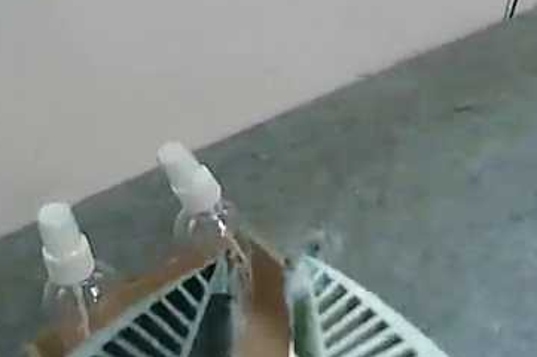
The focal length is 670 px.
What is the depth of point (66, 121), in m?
0.50
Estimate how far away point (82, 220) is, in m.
0.52
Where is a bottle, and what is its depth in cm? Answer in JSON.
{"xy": [207, 225], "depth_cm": 37.3}
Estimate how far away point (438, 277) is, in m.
0.45
